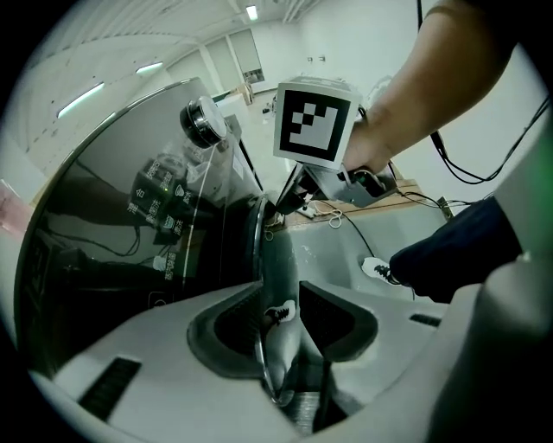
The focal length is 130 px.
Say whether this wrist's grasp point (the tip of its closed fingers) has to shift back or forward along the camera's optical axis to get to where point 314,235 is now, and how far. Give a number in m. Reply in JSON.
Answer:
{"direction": "forward", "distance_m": 0.730}

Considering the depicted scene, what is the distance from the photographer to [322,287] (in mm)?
94

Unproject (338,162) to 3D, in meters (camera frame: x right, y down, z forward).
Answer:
(0.047, -0.046, 0.093)

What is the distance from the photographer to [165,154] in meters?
0.08

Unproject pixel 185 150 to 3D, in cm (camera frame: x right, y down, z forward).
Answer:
(-8.6, -6.5, 9.8)

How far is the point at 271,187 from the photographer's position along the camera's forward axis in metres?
1.47

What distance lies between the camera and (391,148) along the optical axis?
0.09 metres

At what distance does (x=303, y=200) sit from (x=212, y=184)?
0.11 metres

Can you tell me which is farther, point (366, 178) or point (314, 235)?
point (314, 235)

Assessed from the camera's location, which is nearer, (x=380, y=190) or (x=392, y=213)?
(x=380, y=190)

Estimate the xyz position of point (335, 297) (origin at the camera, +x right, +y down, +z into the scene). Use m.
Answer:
(0.039, 0.052, 0.077)

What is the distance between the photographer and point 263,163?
1.70m

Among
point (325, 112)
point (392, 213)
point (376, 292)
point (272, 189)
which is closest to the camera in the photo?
point (325, 112)

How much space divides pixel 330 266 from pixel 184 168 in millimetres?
811

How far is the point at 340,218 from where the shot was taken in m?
0.86

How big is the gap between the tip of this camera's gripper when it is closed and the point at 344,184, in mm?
104

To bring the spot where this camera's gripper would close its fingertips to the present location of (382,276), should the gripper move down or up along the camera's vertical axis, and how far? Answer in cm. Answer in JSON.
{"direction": "down", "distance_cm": 25.1}

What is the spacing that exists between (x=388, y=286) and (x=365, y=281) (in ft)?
0.52

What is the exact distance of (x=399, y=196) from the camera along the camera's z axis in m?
0.94

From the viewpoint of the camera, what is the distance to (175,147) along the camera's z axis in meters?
0.09

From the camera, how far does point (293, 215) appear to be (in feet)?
3.09

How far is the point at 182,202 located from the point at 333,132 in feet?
0.41

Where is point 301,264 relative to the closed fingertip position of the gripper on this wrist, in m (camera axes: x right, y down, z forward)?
(0.131, 0.215, 0.660)

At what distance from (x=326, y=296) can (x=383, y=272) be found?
0.75 m

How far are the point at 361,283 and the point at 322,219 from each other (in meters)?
0.48

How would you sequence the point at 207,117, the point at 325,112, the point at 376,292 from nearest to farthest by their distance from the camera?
the point at 325,112
the point at 207,117
the point at 376,292

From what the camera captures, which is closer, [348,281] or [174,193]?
[174,193]
